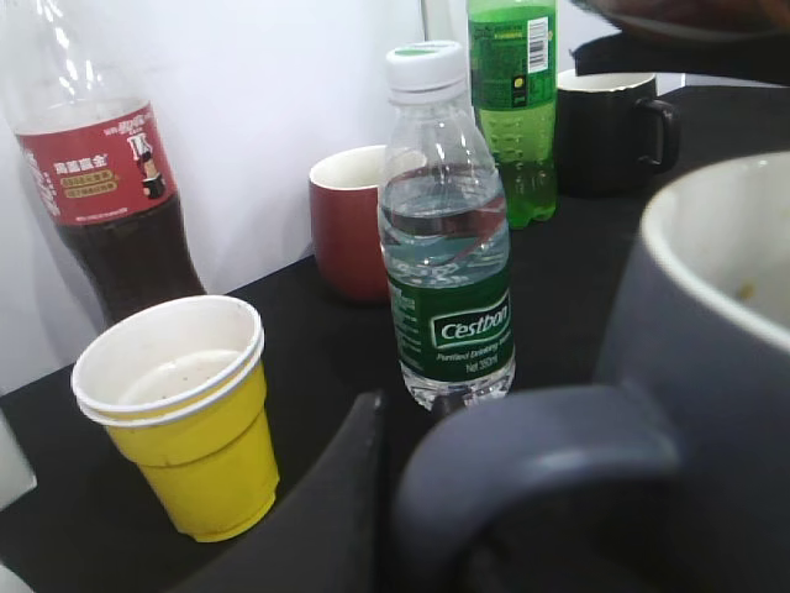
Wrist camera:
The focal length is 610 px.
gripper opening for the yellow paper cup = 5.9 centimeters
